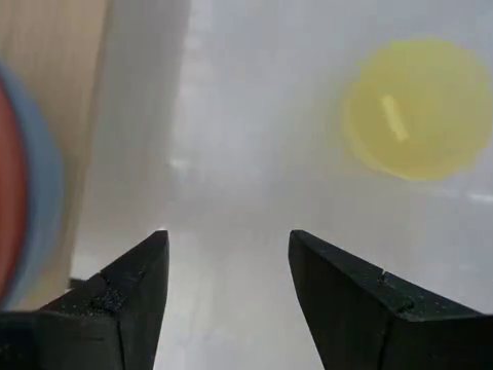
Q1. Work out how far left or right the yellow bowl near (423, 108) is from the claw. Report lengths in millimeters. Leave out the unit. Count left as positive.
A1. -205

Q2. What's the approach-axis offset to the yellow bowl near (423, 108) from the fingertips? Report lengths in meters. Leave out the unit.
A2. 0.229

